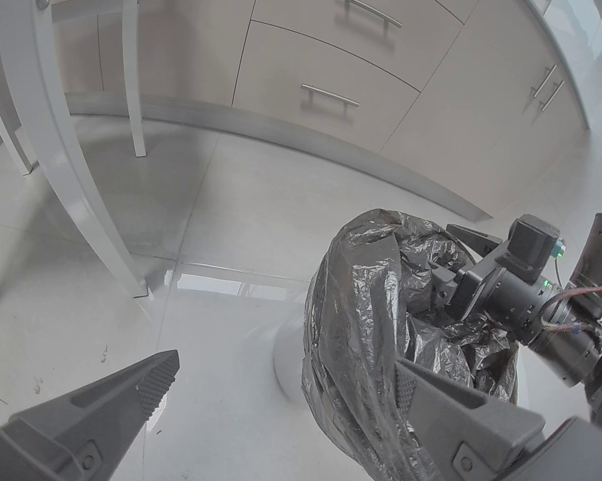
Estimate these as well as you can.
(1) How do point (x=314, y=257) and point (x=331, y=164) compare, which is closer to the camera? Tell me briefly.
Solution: Comparing point (x=314, y=257) and point (x=331, y=164), the smaller distance from the camera belongs to point (x=314, y=257).
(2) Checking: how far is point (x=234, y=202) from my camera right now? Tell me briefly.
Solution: From where the picture was taken, point (x=234, y=202) is about 46.9 cm away.
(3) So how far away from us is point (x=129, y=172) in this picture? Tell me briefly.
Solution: Point (x=129, y=172) is at a depth of 40.3 cm.
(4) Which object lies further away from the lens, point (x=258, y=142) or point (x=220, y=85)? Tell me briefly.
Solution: Between point (x=258, y=142) and point (x=220, y=85), the more distant from the lens is point (x=258, y=142).
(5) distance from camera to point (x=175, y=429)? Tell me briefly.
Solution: The distance between the lens and point (x=175, y=429) is 20.0 cm.
